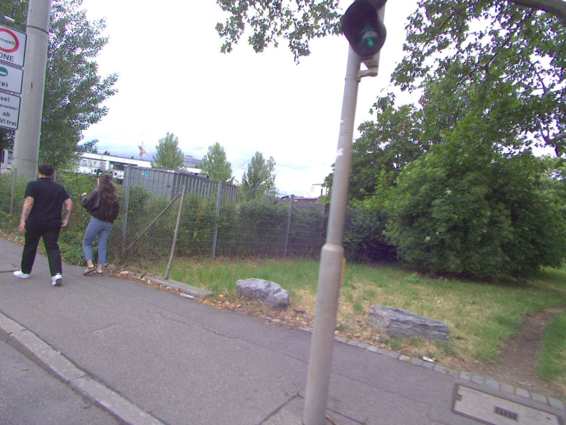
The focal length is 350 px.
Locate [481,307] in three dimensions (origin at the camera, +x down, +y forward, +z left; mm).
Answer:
(1807, 6734, -3907)

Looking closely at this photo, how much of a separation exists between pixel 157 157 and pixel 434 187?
4454 cm

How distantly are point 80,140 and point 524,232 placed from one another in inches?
761

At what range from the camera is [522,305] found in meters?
7.55

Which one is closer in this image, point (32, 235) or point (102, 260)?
point (32, 235)

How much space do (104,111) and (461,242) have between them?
18.4 m

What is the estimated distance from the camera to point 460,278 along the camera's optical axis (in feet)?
38.3

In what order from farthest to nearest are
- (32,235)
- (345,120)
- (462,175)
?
(462,175) → (32,235) → (345,120)

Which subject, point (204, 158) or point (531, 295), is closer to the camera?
point (531, 295)

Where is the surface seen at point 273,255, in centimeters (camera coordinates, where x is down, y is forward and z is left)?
(120, 1017, 27)

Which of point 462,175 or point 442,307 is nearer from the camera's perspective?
point 442,307

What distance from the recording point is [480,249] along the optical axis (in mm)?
10305

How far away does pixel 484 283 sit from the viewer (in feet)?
37.7

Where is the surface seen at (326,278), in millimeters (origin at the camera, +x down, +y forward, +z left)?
(1477, 8117, -1012)

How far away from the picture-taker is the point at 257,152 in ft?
191

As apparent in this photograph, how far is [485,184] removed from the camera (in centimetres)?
1081

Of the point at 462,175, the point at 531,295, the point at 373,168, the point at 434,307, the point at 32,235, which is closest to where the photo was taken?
the point at 32,235

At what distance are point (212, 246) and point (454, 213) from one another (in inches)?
280

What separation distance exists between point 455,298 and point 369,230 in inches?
210

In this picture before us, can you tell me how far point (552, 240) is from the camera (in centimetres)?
1067

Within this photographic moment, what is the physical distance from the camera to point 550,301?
8.73 metres

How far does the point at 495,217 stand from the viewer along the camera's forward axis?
1047 centimetres

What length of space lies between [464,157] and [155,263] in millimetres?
9135
